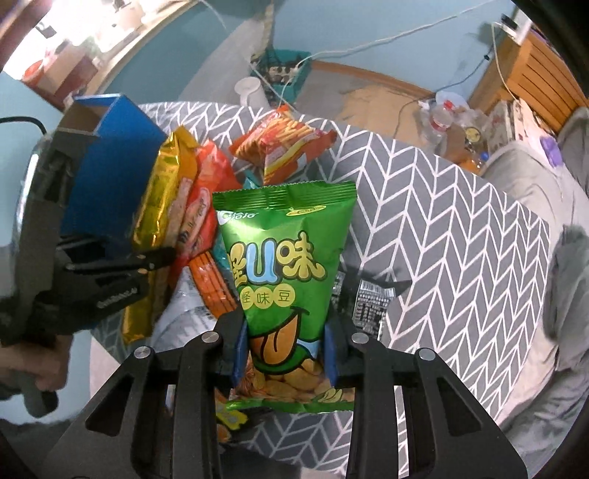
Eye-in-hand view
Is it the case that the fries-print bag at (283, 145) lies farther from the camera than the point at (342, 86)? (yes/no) No.
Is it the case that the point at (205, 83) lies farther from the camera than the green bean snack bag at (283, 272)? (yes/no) Yes.
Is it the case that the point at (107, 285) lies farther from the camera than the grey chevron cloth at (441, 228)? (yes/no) No.
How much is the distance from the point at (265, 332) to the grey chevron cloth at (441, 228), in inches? It's about 7.9 in.
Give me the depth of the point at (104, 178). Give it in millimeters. The depth is 187 mm.
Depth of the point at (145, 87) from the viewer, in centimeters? Looks like 49.6 cm.
